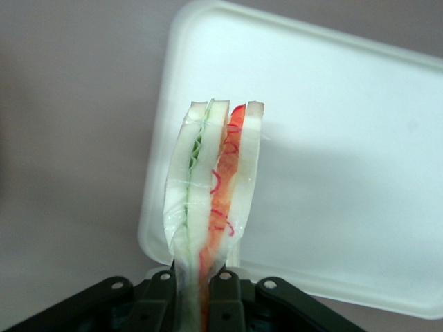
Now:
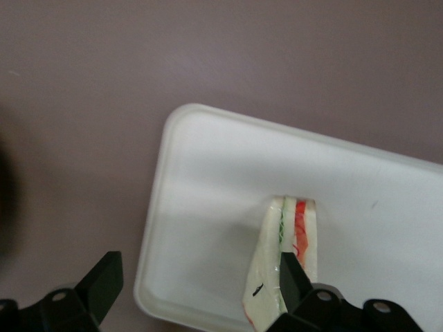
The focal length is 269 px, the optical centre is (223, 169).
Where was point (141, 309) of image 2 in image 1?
[147, 258]
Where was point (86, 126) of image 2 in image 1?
[70, 37]
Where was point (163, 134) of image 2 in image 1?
[169, 46]
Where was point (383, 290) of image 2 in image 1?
[412, 222]
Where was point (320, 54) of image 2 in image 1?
out of view
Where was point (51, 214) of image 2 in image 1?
[33, 152]
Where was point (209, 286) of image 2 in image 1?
hidden
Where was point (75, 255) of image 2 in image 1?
[66, 201]
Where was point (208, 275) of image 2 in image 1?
hidden
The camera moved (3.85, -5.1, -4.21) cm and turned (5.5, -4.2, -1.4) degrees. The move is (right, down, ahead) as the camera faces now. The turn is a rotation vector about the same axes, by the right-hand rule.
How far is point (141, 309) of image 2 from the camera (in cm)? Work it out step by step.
Same point in image 1: (147, 258)
Lens distortion: small
Corrected for the turn = (147, 258) rotated by (-5.5, 4.2, 1.4) degrees = (163, 284)
Parallax in y = 284 - 309 = -25 px
Pixels from centre = 284 - 169 = 115 px
Depth = (focal length * move down - pixels from centre * move ahead) / parallax = (269 * (-5.1) - 115 * (-4.21)) / (-25) = (-1371.9 - (-484.15)) / (-25) = -887.75 / (-25) = 35.5 cm
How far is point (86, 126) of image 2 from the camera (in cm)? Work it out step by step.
Same point in image 1: (70, 37)
Lens distortion: small
Corrected for the turn = (70, 37) rotated by (-5.5, 4.2, 1.4) degrees = (103, 69)
Parallax in y = 69 - 126 = -57 px
Pixels from centre = 69 - 169 = -100 px
Depth = (focal length * move down - pixels from centre * move ahead) / parallax = (269 * (-5.1) - (-100) * (-4.21)) / (-57) = (-1371.9 - 421) / (-57) = -1792.9 / (-57) = 31.5 cm
